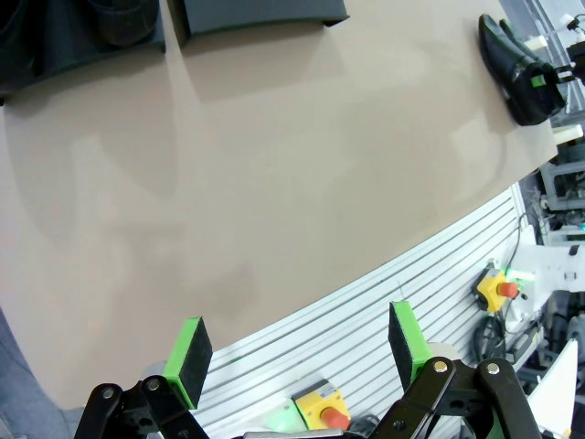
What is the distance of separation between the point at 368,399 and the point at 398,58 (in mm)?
647

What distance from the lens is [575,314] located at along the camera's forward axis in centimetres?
221.1

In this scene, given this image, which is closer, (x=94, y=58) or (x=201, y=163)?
(x=94, y=58)

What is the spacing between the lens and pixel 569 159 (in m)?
1.905

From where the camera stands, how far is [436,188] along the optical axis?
502 mm

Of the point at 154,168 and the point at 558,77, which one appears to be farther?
the point at 558,77

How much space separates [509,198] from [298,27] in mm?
730

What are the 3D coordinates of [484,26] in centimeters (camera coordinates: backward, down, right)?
(-55.3, -43.8, 42.2)

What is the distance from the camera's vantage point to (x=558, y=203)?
6.558ft

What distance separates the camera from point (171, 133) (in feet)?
1.176

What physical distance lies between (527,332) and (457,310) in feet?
1.179

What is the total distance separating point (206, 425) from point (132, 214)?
0.392 meters

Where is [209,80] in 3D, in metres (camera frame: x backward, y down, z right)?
(-0.375, -0.180, -0.104)

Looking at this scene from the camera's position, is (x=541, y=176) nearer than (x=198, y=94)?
No

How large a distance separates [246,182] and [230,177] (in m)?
0.019

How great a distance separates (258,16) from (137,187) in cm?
24.2

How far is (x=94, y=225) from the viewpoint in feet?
1.066

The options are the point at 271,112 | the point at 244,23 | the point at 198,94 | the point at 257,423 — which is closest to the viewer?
the point at 244,23

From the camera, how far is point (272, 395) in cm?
53.6

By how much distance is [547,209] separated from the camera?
7.015 ft

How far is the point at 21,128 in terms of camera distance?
288 millimetres

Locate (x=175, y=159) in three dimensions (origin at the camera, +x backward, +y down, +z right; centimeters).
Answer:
(-36.0, -7.5, -13.5)

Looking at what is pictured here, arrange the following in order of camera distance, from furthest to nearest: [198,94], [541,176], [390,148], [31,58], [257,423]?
[541,176], [257,423], [390,148], [198,94], [31,58]
